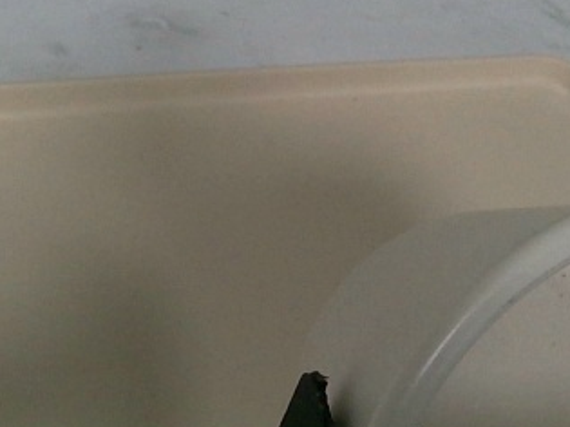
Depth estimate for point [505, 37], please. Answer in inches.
It's about 13.6 inches away.

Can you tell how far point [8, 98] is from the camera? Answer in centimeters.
Roughly 25.8 centimeters.

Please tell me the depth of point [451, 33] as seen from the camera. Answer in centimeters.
The camera is 33.7 centimeters from point [451, 33].

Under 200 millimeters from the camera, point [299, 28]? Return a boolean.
false

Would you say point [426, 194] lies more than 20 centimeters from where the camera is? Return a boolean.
true

